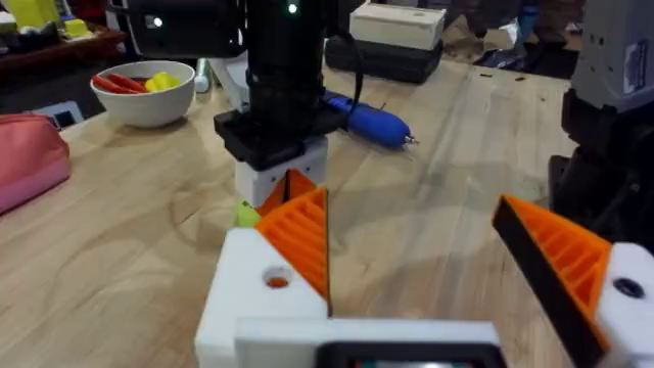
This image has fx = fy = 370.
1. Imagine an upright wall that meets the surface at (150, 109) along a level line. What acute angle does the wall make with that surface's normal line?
Approx. 71°.
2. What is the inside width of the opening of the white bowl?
Approx. 14.1 centimetres.
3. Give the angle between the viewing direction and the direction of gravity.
Approx. 54°.
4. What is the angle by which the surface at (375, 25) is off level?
Approx. 89°.
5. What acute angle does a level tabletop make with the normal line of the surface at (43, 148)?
Approx. 17°.
